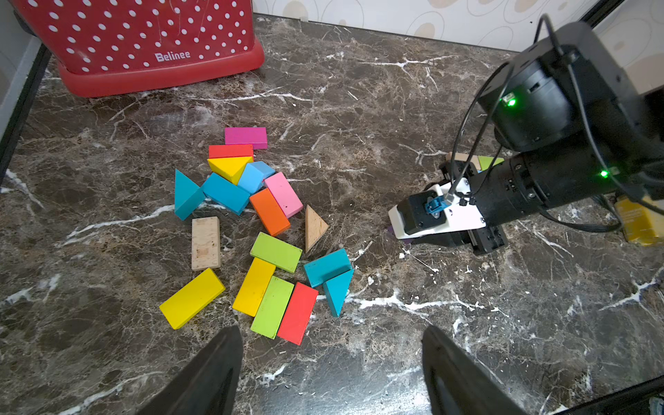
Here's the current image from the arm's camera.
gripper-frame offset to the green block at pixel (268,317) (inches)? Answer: Move 2.8 inches left, 5.5 inches down and 4.9 inches forward.
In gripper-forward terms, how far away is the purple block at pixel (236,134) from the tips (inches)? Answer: 11.6 inches ahead.
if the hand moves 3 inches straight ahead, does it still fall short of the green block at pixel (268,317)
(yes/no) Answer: Yes.
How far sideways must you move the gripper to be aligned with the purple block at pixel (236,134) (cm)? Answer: 13.9 centimeters left.
